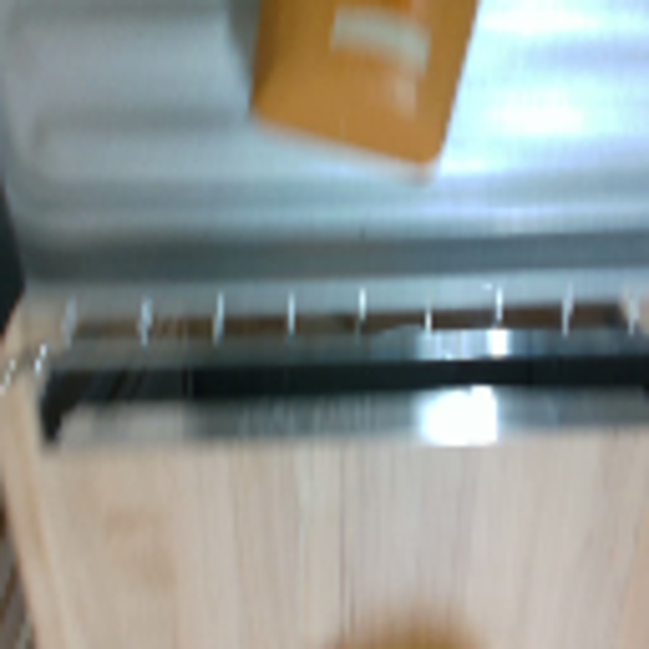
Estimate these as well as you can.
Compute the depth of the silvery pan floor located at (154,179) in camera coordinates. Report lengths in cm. Roughly 17.9 cm from the viewpoint.
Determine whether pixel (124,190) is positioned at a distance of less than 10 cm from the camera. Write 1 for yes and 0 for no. 0
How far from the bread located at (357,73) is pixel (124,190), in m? I'd say 0.081 m.
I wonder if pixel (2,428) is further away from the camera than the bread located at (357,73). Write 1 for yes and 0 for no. 1
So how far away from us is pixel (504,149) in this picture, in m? It's 0.176 m away.
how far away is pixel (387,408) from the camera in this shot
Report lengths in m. 0.261 m.
